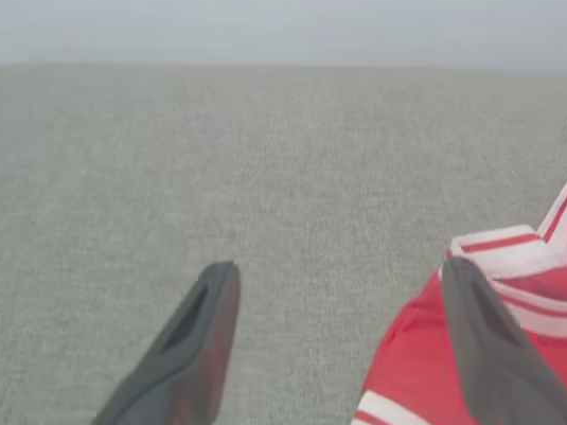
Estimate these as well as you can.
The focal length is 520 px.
- depth reading for the surface at (244, 198): 11.7 in.
- the surface at (52, 7) range from camera: 24.6 in.
- farther of the surface at (266, 402) and the surface at (73, 229): The surface at (73, 229).
- the surface at (206, 170) distance from viewpoint: 12.6 in.
- farther object (the surface at (369, 142) | the surface at (317, 272)): The surface at (369, 142).
- the surface at (369, 142) → the surface at (244, 198) length: 3.7 in.
- the surface at (73, 229) ↔ the surface at (266, 402) distance: 5.7 in.
